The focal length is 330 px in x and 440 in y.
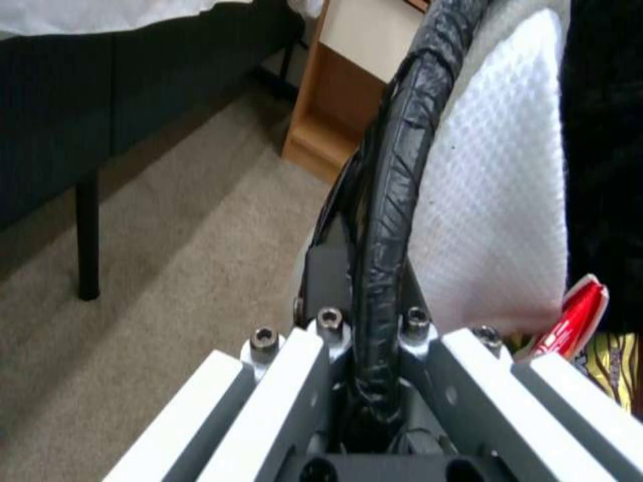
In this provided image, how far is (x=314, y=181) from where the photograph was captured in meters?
0.97

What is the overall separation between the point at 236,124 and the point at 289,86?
380 millimetres

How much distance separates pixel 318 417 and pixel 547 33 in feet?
0.34

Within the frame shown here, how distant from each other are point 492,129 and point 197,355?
1.567 feet

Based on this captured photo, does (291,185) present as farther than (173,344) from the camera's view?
Yes

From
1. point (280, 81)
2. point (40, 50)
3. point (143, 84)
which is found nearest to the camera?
point (40, 50)

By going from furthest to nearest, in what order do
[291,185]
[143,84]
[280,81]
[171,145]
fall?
1. [280,81]
2. [291,185]
3. [171,145]
4. [143,84]

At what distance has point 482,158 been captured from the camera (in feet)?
0.37

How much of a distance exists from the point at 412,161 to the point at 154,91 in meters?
0.43

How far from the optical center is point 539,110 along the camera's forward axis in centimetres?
10.1

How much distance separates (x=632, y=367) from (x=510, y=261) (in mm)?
124

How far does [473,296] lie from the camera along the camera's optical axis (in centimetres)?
14.3

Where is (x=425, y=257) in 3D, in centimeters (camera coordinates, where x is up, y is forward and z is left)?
(-0.6, 13.2, -4.3)

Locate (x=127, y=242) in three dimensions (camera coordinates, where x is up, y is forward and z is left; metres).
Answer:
(-0.006, 0.557, 0.330)

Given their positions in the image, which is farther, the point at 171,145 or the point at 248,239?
the point at 171,145

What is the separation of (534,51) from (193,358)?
492 mm

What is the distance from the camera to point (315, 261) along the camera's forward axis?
107 mm

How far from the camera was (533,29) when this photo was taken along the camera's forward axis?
95 millimetres

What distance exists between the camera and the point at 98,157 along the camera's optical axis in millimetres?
358

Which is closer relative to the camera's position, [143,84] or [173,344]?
[143,84]

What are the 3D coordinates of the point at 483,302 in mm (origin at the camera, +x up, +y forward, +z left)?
(-22, 145, -74)

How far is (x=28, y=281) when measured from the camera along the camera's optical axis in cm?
44.8

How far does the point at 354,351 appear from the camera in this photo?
8.6 centimetres
